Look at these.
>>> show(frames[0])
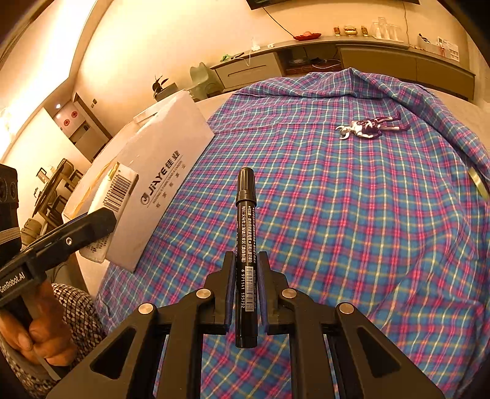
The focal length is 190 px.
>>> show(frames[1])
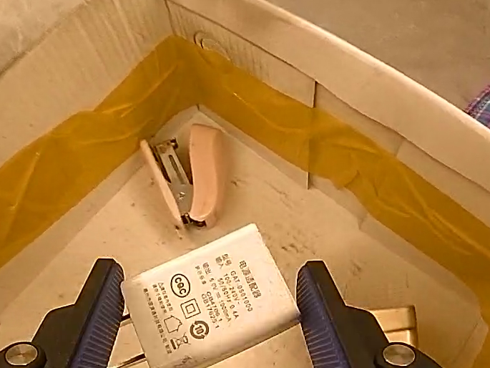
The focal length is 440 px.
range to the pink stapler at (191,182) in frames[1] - 24.1 cm.
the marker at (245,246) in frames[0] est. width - 1.3 cm.
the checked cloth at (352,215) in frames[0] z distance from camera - 16.3 cm.
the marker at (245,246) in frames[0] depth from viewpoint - 12.0 cm.
